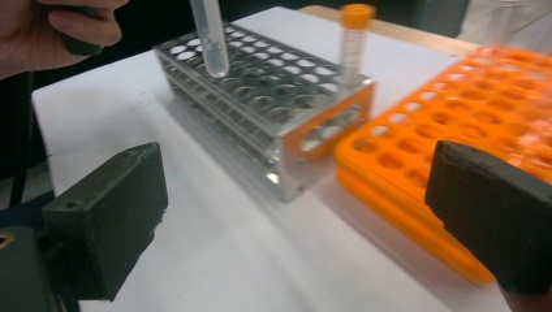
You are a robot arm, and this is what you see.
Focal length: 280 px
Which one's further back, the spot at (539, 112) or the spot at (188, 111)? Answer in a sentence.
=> In terms of distance to the camera, between the spot at (539, 112) and the spot at (188, 111) the larger belongs to the spot at (188, 111).
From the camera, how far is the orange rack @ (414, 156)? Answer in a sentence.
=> The range from the camera to the orange rack @ (414, 156) is 19.5 cm.
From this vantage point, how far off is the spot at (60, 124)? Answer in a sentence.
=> The spot at (60, 124) lies at roughly 36.5 cm from the camera.
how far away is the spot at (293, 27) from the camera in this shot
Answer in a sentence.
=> The spot at (293, 27) has a depth from the camera of 52.6 cm.
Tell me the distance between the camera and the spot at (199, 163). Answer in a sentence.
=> The z-distance from the camera to the spot at (199, 163) is 28.6 cm.
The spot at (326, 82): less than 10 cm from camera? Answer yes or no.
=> no
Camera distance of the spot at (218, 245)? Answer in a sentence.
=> The distance between the lens and the spot at (218, 245) is 21.6 cm.
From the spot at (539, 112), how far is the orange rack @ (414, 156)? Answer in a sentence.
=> Taking depth into account, the spot at (539, 112) and the orange rack @ (414, 156) are 11.3 cm apart.
